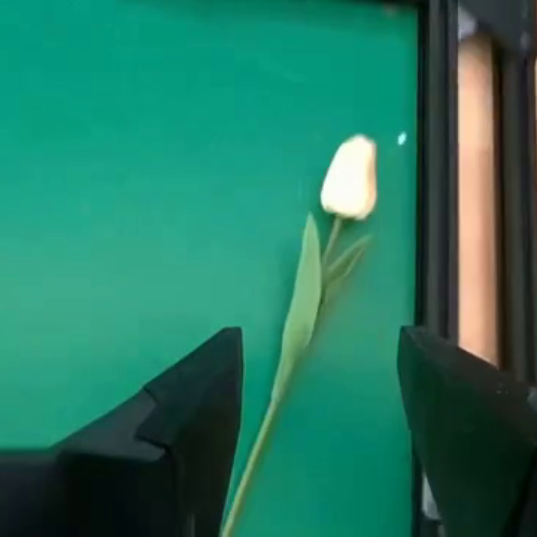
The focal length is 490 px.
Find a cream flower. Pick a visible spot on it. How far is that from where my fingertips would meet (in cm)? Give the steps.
Where the fingertips would meet: pixel (327, 349), depth ≈ 10.9 cm
Cream flower: pixel (349, 176), depth ≈ 29.6 cm
Ahead = object depth − fingertip depth = 29.6 − 10.9 = 18.7 cm
Right of the fingertips ≈ 3.2 cm
Down from the fingertips ≈ -7.3 cm
Straight-line distance = √(ahead² + right² + down²) = √(18.7² + 3.2² + (-7.3)²) = 20.3 cm
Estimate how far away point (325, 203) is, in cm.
30.1
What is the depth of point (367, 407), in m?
0.293
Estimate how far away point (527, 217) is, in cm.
31.1
